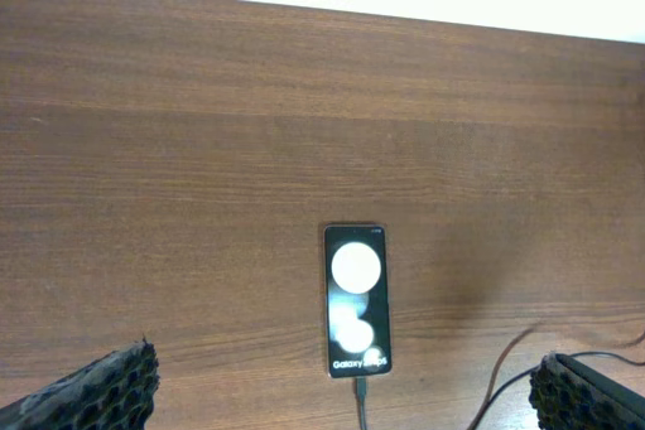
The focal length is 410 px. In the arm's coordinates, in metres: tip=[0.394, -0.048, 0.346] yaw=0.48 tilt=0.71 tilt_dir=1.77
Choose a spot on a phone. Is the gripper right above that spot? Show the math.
Phone: pixel (357, 304)
Going straight down, the gripper lands at: (274, 329)
Offset right in the image ≈ 0.089 m
Offset up in the image ≈ 0.028 m
Image right, in the arm's axes = (cos(yaw), sin(yaw)) = (cos(0.48), sin(0.48)) = (0.887, 0.462)
Image up, in the arm's axes = (-sin(yaw), cos(yaw)) = (-0.462, 0.887)
Move = offset right · image right + offset up · image up = 0.089 · (0.887, 0.462) + 0.028 · (-0.462, 0.887) = (0.066, 0.066) m
Target = tip + move = (0.394, -0.048) + (0.066, 0.066) = (0.460, 0.018) m
Distance to move = √(0.066² + 0.066²) = 0.093 m
Lined up (within 0.02 m)? 0.093 ≥ 0.02, so no
